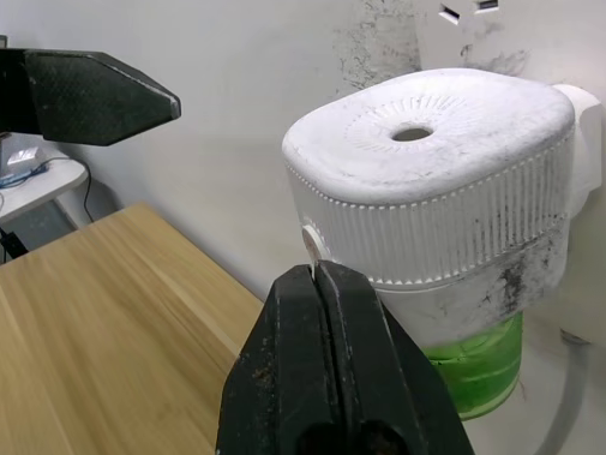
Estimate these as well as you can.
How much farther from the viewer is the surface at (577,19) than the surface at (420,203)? Just about 24 millimeters.
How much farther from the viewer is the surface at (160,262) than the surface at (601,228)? Just about 383 millimeters.
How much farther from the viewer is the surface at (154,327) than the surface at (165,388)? Just about 56 millimeters.
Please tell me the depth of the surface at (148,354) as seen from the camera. Approximately 402 millimeters.
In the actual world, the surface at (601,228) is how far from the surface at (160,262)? ~451 millimeters
